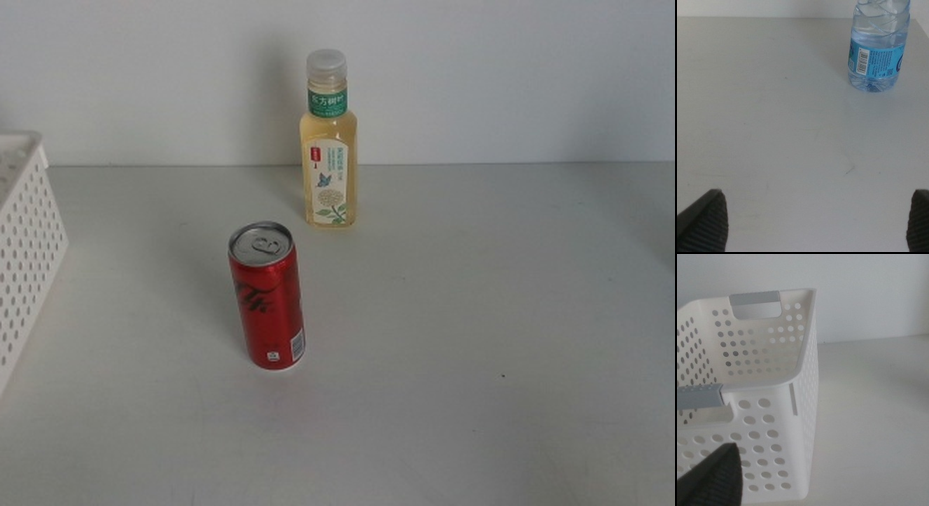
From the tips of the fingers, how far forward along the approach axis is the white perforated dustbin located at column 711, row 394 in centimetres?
10.7cm
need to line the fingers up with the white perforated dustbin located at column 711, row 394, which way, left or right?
left
